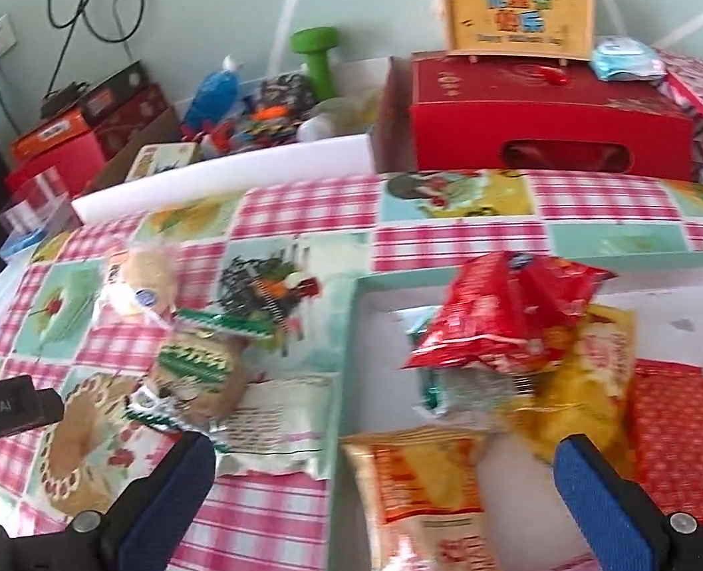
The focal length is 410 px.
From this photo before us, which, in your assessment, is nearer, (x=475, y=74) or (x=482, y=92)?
(x=482, y=92)

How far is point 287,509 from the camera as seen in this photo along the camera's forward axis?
184 mm

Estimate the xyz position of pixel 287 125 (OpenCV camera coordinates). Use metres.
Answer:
(-0.092, -0.226, 0.544)

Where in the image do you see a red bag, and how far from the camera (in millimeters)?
[507,312], 138 millimeters

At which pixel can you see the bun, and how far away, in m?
(145, 275), 0.269 m

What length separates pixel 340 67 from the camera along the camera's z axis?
1.944ft

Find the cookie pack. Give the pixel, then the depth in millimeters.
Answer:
[201,371], 207 millimeters

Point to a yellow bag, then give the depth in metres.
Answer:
(586,391), 0.141 metres

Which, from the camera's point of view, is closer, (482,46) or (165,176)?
(165,176)

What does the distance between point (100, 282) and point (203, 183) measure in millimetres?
150

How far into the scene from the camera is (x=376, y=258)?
29.0cm

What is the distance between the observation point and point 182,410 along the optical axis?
193mm

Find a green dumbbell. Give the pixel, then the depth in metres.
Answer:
(318, 63), 0.558 metres

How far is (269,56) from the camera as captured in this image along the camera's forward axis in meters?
0.60

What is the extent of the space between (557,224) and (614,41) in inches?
15.03

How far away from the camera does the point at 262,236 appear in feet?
1.08

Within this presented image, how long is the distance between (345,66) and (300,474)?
598 millimetres

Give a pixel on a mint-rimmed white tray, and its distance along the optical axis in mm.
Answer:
[690, 318], 199 mm

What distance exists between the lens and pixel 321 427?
194 mm

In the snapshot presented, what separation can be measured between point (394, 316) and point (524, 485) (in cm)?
13.0

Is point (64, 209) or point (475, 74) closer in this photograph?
point (475, 74)

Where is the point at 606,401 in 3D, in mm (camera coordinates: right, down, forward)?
(101, 45, 136)

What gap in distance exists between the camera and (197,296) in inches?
12.09
